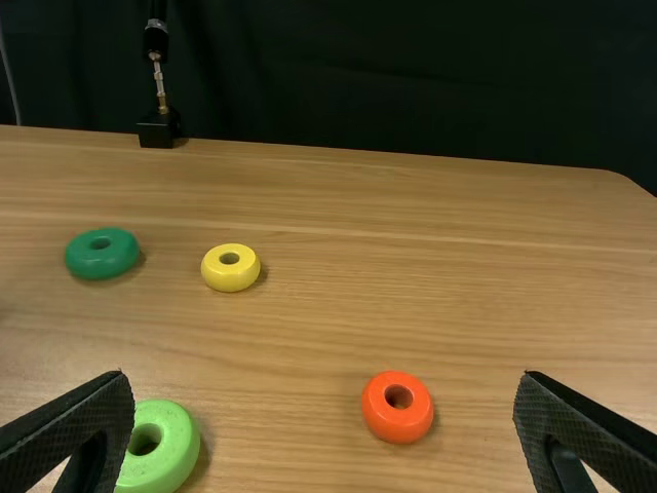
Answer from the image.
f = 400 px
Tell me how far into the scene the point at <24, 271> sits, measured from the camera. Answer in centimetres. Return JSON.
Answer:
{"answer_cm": 33.4}
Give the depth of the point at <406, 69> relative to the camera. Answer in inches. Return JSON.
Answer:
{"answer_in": 24.6}
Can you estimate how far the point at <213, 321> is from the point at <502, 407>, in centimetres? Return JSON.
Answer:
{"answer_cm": 21.2}
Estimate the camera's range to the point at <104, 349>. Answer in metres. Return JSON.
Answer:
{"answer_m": 0.276}
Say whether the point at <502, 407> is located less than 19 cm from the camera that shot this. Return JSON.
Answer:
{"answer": false}
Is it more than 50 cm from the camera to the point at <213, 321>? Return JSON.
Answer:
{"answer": false}
